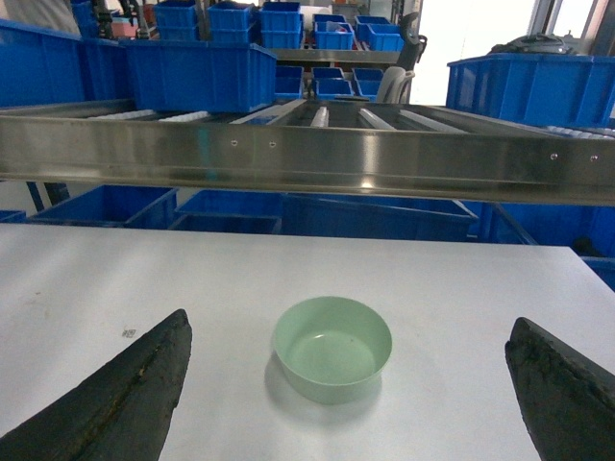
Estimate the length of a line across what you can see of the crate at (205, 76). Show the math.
Real size ≈ 40.6 cm
Edge pixels: (132, 75), (274, 78)
Size in pixels = √((274 - 132)² + (78 - 75)²) = 142 px
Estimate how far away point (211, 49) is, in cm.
94.3
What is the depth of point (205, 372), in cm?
39.4
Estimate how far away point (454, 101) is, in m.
1.201
